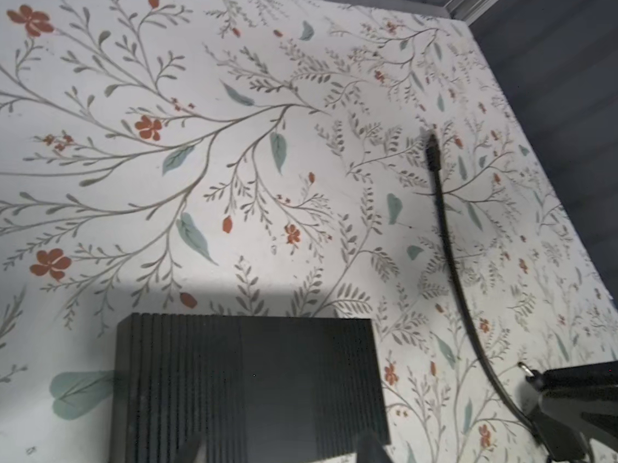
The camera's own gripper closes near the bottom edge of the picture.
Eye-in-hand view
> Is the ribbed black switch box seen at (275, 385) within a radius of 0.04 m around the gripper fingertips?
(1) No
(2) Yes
1
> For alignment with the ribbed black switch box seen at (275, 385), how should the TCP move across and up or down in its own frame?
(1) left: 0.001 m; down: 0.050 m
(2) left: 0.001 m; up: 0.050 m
1
